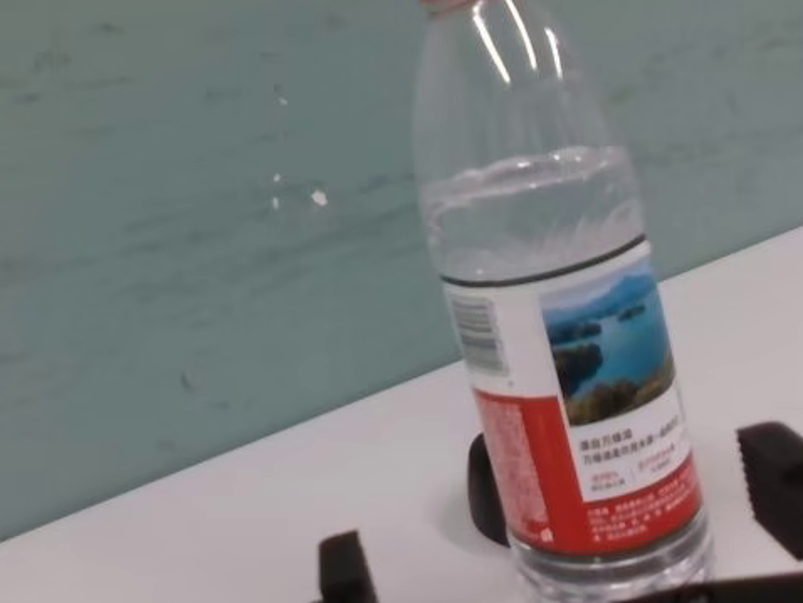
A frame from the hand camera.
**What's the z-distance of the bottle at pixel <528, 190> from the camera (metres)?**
0.279

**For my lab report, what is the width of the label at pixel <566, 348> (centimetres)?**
5.8

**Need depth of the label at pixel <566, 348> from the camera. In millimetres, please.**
287

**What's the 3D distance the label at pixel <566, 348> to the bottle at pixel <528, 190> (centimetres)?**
4.6

